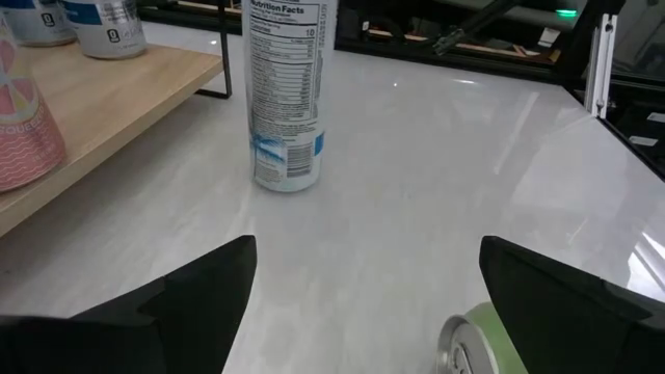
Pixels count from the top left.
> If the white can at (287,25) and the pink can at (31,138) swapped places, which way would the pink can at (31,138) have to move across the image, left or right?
right
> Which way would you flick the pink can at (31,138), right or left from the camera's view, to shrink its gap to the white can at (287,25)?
right
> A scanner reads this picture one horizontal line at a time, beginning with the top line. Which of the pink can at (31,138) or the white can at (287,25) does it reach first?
the white can
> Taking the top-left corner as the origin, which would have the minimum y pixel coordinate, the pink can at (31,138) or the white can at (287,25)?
the white can
